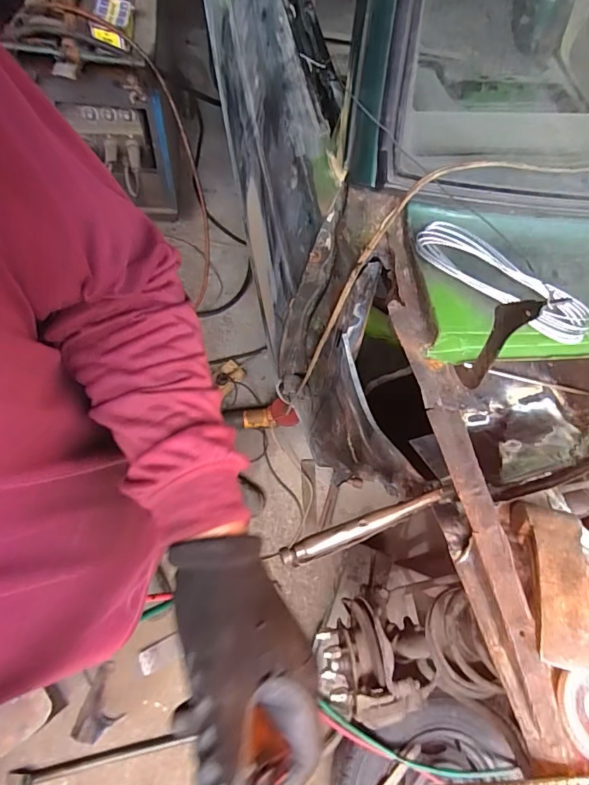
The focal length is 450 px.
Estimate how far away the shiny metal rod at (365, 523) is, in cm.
47.2
